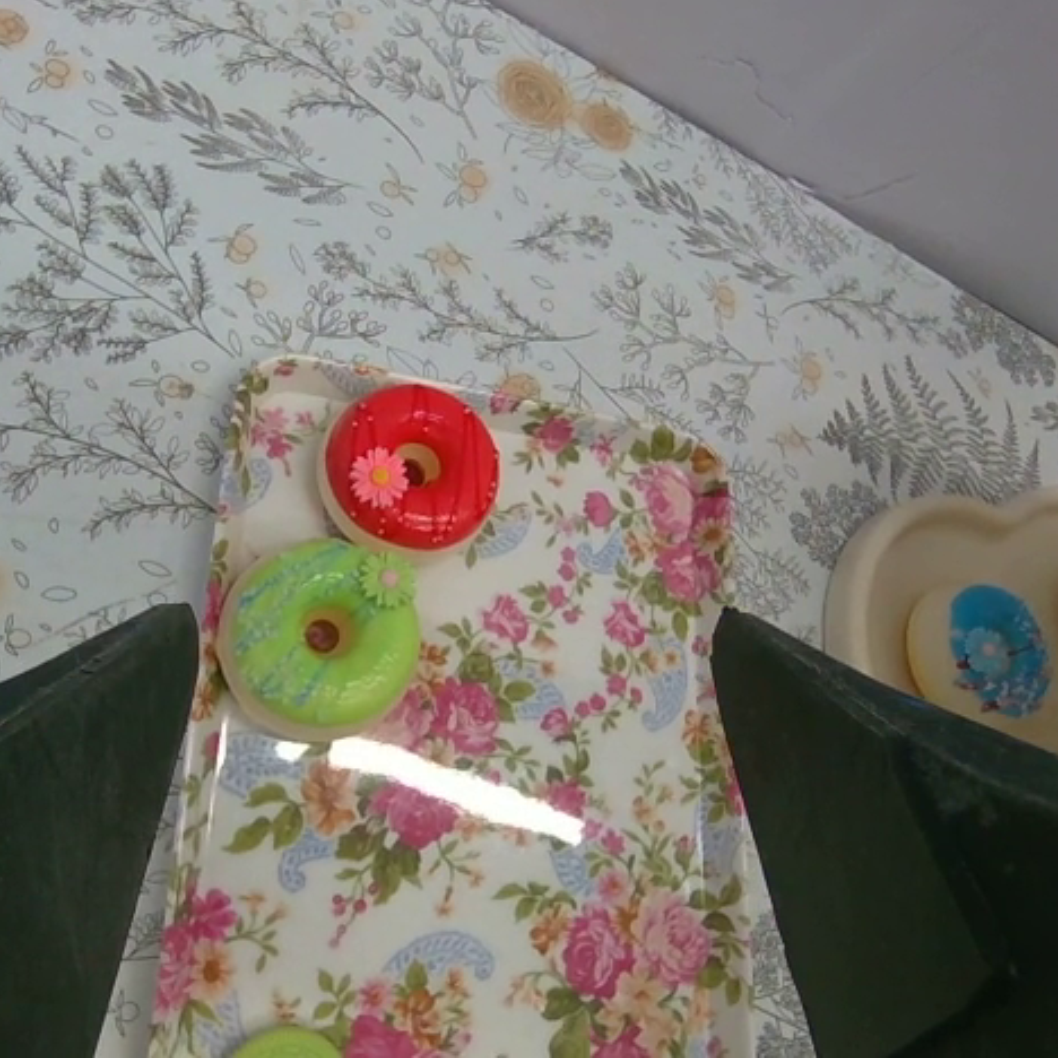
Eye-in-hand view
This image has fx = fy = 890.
- Verify: width of the green donut @ 317,640 > 3 centimeters? Answer yes or no.
- Yes.
- Does the width of the red donut @ 414,464 exceed 2.7 centimeters? Answer yes or no.
- Yes.
